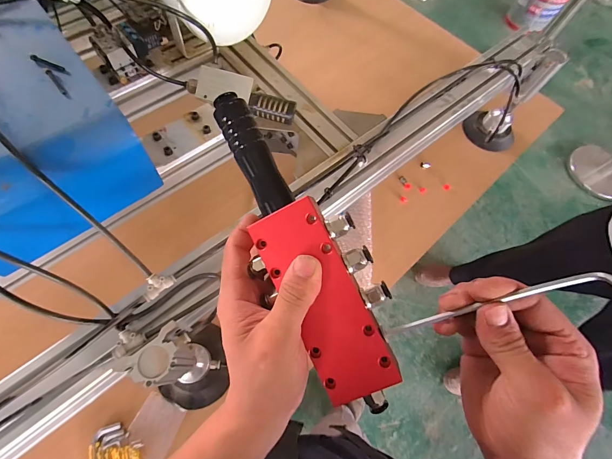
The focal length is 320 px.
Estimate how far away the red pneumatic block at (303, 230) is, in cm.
22.7
